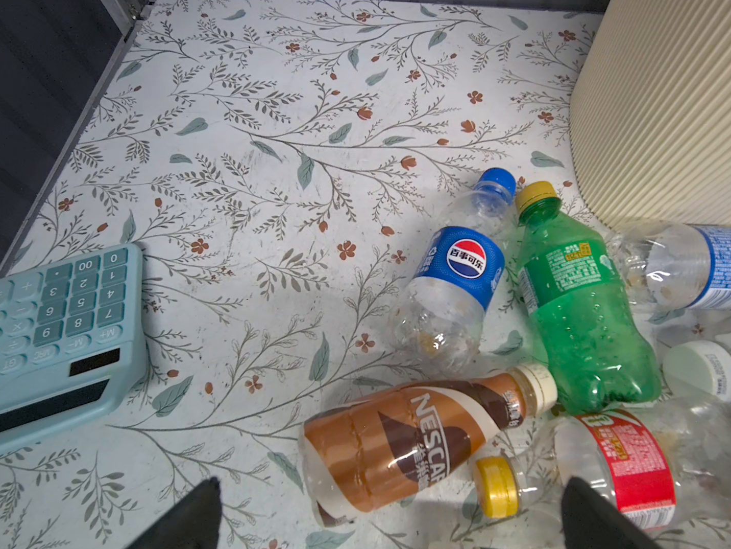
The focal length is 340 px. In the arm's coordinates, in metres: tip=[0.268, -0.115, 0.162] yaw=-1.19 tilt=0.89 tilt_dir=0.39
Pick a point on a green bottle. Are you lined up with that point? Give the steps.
Green bottle: pixel (601, 357)
Spot straight below the gripper: (387, 486)
Error right in the image ≈ 0.129 m
Error up in the image ≈ 0.064 m
Image right, in the arm's axes = (cos(yaw), sin(yaw)) = (cos(-1.19), sin(-1.19)) = (0.372, -0.928)
Image up, in the arm's axes = (-sin(yaw), cos(yaw)) = (0.928, 0.372)
Move = error right × image right + error up × image up = 0.129 × (0.372, -0.928) + 0.064 × (0.928, 0.372) = (0.107, -0.096) m
Target = tip + move = (0.268, -0.115) + (0.107, -0.096) = (0.375, -0.211) m
Distance to move = √(0.107² + (-0.096)²) = 0.144 m
Lined up (within 0.02 m)? 0.144 ≥ 0.02, so no
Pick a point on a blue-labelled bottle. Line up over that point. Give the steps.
Blue-labelled bottle: pixel (438, 310)
Spot straight below the gripper: (387, 486)
Error right in the image ≈ 0.032 m
Error up in the image ≈ 0.090 m
Image right, in the arm's axes = (cos(yaw), sin(yaw)) = (cos(-1.19), sin(-1.19)) = (0.372, -0.928)
Image up, in the arm's axes = (-sin(yaw), cos(yaw)) = (0.928, 0.372)
Move = error right × image right + error up × image up = 0.032 × (0.372, -0.928) + 0.090 × (0.928, 0.372) = (0.095, 0.004) m
Target = tip + move = (0.268, -0.115) + (0.095, 0.004) = (0.363, -0.111) m
Distance to move = √(0.095² + 0.004²) = 0.095 m
Lined up before the move (within 0.02 m)? 0.095 ≥ 0.02, so no
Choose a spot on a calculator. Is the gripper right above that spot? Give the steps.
Calculator: pixel (53, 361)
Spot straight below the gripper: (387, 486)
Error right in the image ≈ -0.230 m
Error up in the image ≈ 0.072 m
Image right, in the arm's axes = (cos(yaw), sin(yaw)) = (cos(-1.19), sin(-1.19)) = (0.372, -0.928)
Image up, in the arm's axes = (-sin(yaw), cos(yaw)) = (0.928, 0.372)
Move = error right × image right + error up × image up = -0.230 × (0.372, -0.928) + 0.072 × (0.928, 0.372) = (-0.019, 0.240) m
Target = tip + move = (0.268, -0.115) + (-0.019, 0.240) = (0.249, 0.125) m
Distance to move = √((-0.019)² + 0.240²) = 0.241 m
Lined up (within 0.02 m)? 0.241 ≥ 0.02, so no
